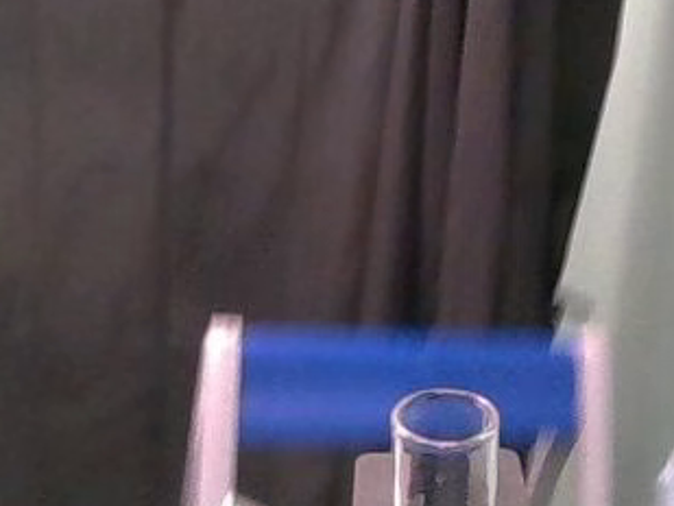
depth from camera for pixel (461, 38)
38.4 inches
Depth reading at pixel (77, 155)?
45.8 inches
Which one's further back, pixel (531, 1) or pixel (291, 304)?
Pixel (291, 304)
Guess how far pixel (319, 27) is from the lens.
44.1 inches
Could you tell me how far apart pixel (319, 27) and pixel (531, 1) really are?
12.8 inches
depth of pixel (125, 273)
47.2 inches
